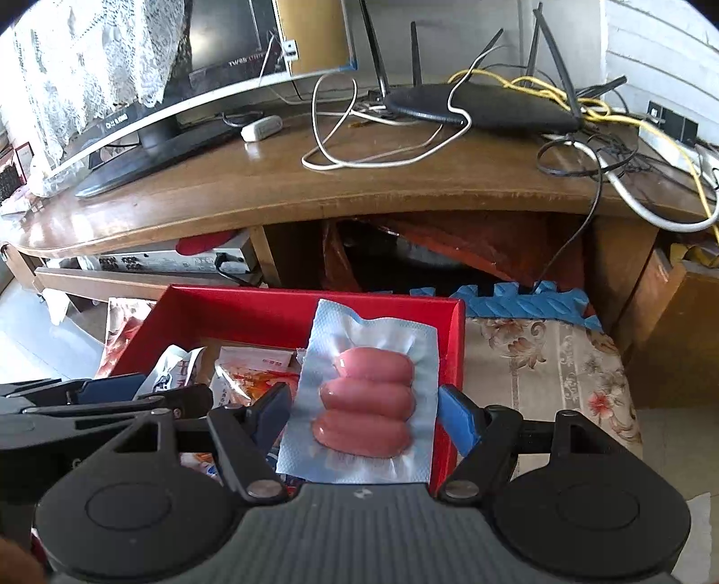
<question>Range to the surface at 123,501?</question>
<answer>It's 4 centimeters away.</answer>
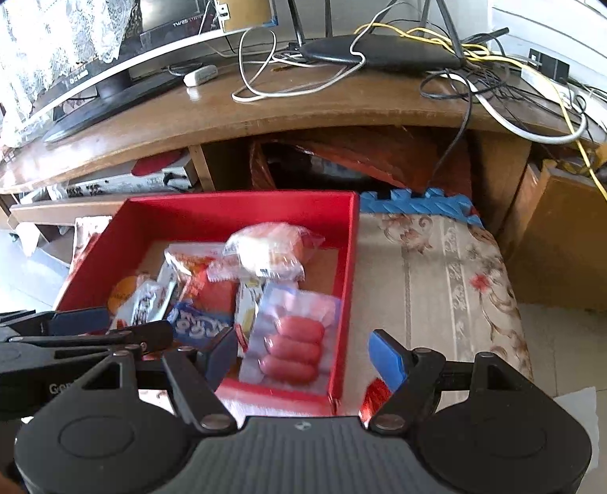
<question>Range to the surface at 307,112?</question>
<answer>It's 26 centimeters away.</answer>
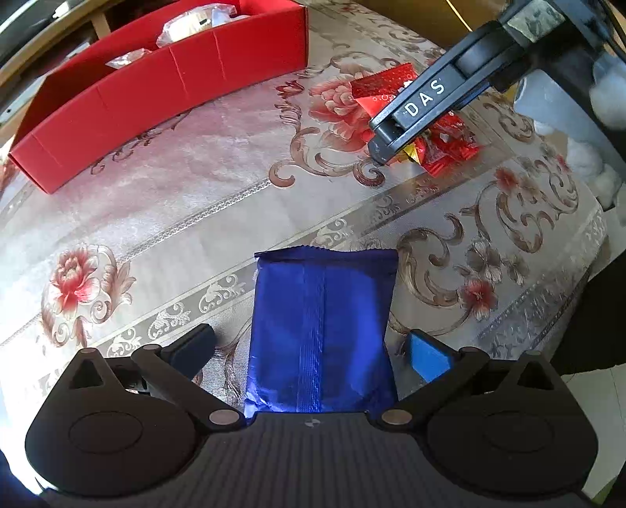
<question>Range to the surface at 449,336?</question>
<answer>It's 15 centimeters away.</answer>
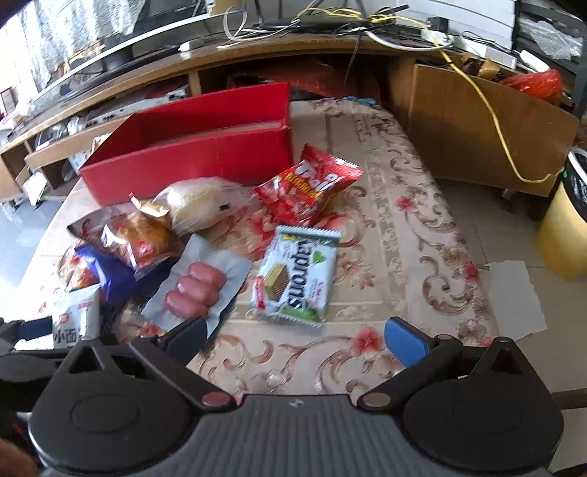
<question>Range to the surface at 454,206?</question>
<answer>It's 61 centimeters away.</answer>
